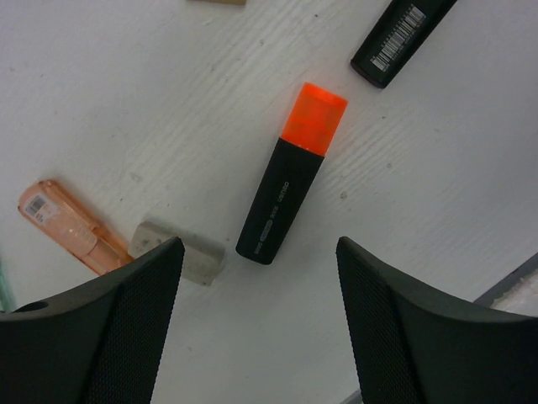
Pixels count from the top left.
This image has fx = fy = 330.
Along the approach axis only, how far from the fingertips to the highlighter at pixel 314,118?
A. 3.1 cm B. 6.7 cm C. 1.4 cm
B
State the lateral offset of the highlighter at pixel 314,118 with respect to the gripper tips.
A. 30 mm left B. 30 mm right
B
